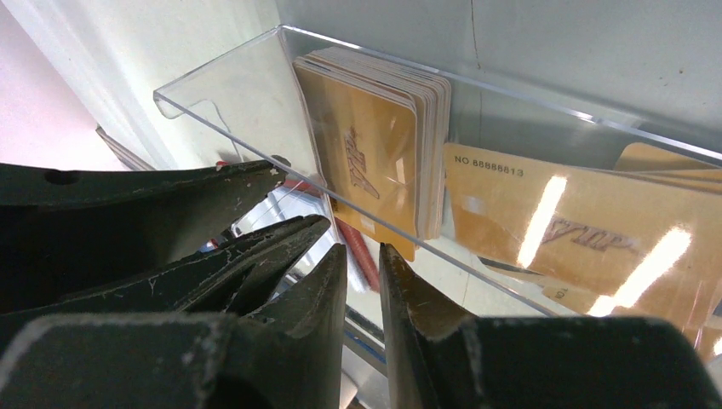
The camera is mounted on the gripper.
Is it the case that point (198, 174) lies farther from the camera than point (644, 129)? Format: JSON
Answer: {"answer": true}
What's the distance to point (449, 64) from the camera position (cm)? Format: JSON
Answer: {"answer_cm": 11.9}
depth of point (195, 294)
Measure in cm. Format: JSON
Answer: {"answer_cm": 10.6}
Check whether the distance from the camera to point (208, 19) exceeds 36 cm. Format: JSON
Answer: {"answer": false}
